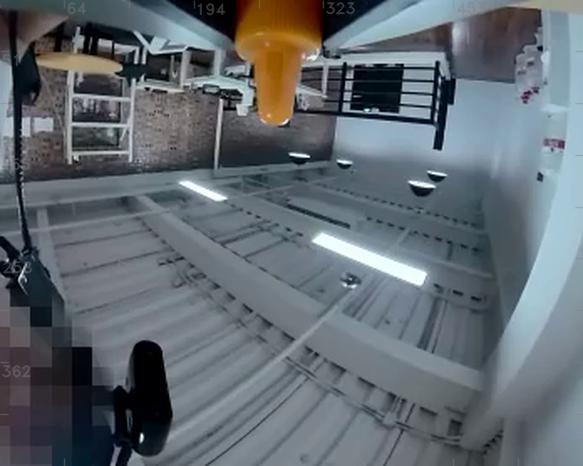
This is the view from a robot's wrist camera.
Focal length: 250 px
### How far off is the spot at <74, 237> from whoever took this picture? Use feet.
9.8 feet.

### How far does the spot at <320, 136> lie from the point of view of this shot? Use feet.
16.5 feet.

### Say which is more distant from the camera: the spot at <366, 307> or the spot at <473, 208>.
The spot at <473, 208>.

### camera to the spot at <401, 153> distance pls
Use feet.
14.7 feet.

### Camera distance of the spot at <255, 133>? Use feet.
17.0 feet.

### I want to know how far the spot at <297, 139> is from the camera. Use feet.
16.8 feet.

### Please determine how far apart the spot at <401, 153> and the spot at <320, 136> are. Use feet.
5.5 feet.

